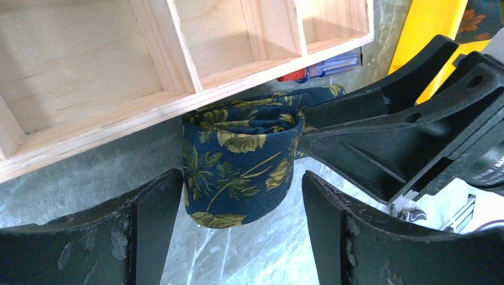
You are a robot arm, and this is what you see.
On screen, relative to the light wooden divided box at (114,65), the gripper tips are lower.
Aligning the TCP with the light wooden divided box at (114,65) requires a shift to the left.
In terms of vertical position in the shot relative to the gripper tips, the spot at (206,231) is further down.
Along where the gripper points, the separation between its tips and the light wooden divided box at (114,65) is 4 centimetres.
